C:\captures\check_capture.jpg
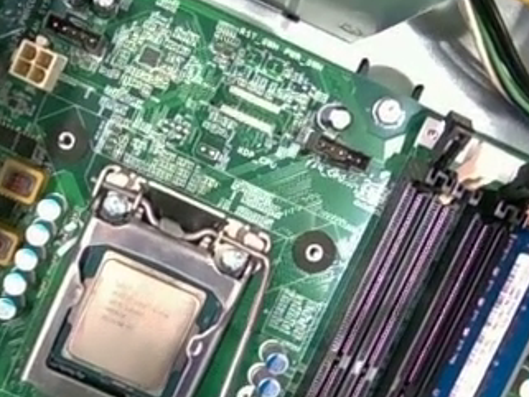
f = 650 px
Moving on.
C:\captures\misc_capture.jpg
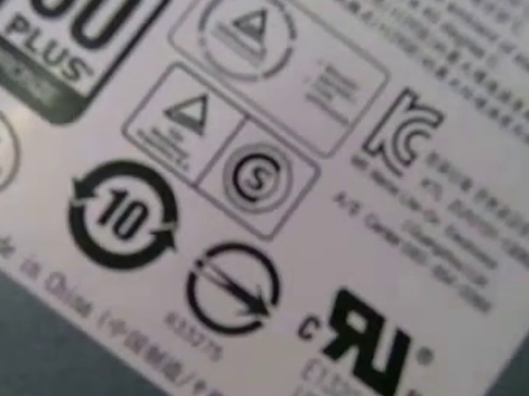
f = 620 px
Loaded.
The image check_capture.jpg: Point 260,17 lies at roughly 7 inches from the camera.
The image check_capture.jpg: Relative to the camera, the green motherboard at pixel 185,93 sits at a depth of 7 inches.
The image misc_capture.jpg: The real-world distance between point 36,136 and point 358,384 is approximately 1 inch.
